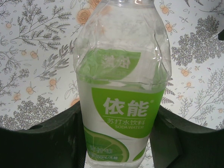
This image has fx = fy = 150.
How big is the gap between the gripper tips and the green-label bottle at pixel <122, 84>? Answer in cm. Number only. 6.6
